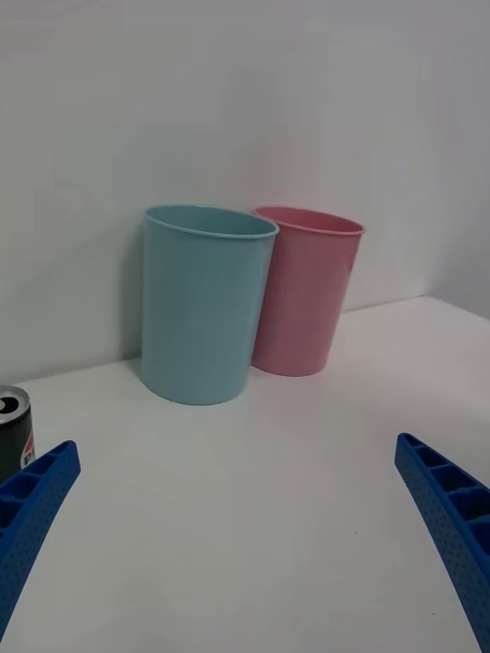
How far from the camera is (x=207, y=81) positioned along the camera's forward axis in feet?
1.718

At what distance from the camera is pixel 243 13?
51.5 cm

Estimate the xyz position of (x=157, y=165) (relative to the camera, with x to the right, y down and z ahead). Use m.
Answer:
(-0.110, -0.201, 0.529)

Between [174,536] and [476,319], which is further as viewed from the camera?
[476,319]

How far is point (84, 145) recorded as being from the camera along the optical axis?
0.470 meters

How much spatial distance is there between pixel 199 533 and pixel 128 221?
0.374 meters

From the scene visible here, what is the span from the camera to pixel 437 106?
79.7 cm

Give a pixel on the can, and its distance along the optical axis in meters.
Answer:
[6, 436], 0.318 meters

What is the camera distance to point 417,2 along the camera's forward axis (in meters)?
0.668

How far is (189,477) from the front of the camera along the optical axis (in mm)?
422

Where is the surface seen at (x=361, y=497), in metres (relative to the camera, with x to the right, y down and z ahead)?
(0.117, 0.171, 0.420)

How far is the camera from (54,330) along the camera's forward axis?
1.763 feet

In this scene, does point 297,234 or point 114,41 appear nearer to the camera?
point 114,41

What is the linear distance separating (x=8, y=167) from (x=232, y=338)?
12.07 inches

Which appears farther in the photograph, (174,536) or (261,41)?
(261,41)

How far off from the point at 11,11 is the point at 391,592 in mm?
605

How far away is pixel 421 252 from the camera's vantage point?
38.40 inches

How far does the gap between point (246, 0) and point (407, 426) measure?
56.9cm
